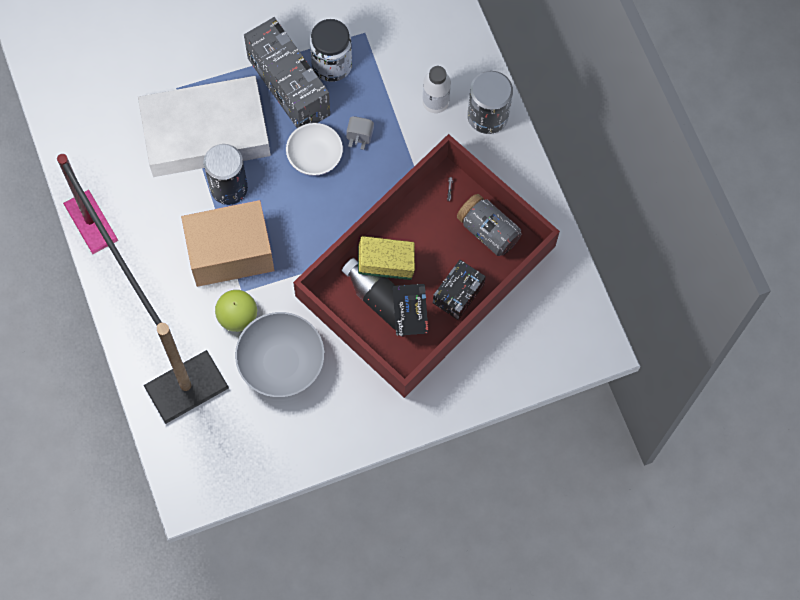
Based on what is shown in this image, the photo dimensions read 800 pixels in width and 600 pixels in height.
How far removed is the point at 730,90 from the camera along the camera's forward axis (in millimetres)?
4012

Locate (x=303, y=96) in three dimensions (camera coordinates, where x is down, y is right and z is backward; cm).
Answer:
(-35.2, -16.7, -284.2)

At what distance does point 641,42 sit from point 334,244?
61.3cm

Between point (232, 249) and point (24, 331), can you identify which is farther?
point (24, 331)

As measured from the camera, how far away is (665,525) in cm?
366.4

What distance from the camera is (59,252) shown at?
385.5 cm

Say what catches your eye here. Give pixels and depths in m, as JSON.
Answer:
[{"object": "charger", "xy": [359, 131], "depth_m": 2.879}, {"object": "card", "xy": [410, 309], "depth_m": 2.743}]

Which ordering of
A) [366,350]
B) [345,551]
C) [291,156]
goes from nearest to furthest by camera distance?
[366,350] → [291,156] → [345,551]

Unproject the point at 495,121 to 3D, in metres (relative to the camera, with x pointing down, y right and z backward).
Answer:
(-0.312, 0.167, -2.876)

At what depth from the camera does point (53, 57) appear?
296.5 cm

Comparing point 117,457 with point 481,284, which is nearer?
point 481,284

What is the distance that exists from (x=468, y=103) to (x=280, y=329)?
541 mm

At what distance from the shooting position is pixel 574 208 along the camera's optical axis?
3520 millimetres

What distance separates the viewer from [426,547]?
364.1 cm

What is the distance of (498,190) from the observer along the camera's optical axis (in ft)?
9.318

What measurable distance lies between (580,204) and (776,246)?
0.666 meters

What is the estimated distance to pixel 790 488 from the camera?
3695 millimetres

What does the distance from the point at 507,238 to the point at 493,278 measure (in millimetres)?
82
